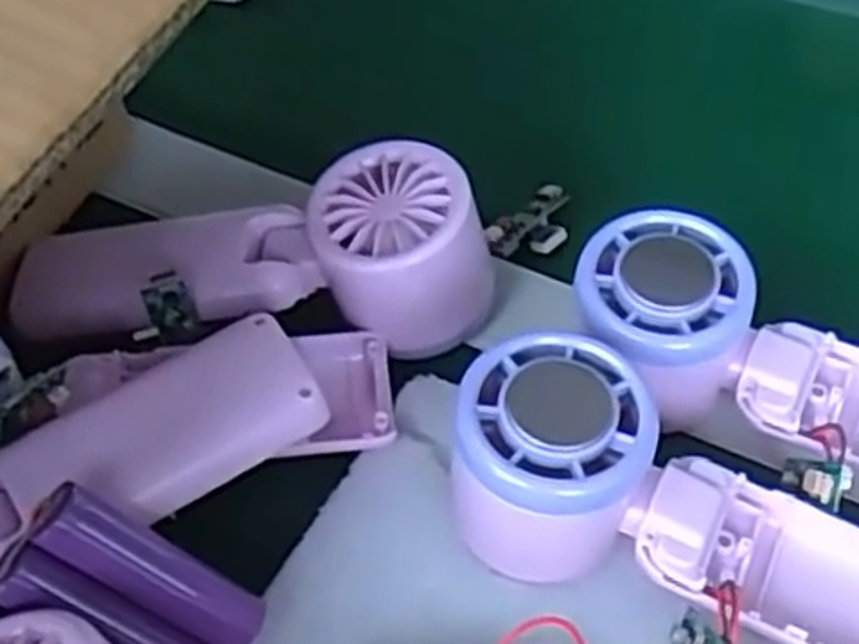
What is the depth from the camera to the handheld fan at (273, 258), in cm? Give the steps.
Edge pixels: (22, 261), (493, 264)
Physical size parallel to the image plane ≈ 15.9 cm
Size in pixels = √((493 − 22)² + (264 − 261)²) = 471 px
Focal length ≈ 1100 px
Depth = focal length × physical size ÷ size in pixels = 1100 × 15.9 ÷ 471 = 37.1 cm
